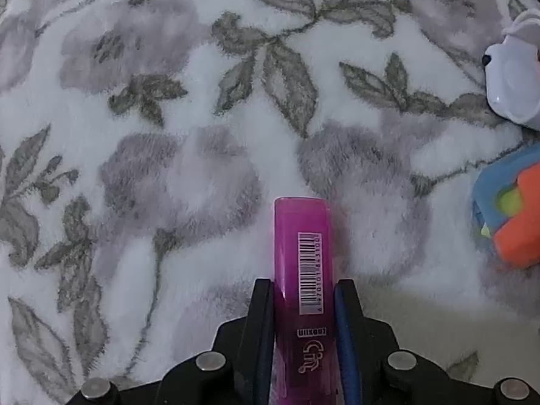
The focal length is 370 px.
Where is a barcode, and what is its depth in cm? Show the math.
Pixel: (309, 242)
Edges: (309, 232), (311, 314)
Apparent size = √((311 − 309)² + (314 − 232)²) = 82 px
True size ≈ 2.6 cm
Distance from the camera = focal length × true size / apparent size = 370 × 2.6 / 82 = 11.7 cm
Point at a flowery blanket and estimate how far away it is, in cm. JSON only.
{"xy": [205, 6], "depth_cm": 15.6}
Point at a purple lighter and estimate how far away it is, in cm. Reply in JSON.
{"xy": [306, 374], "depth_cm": 10.4}
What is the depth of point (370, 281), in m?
0.129
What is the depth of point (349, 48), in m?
0.152
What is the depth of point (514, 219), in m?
0.113
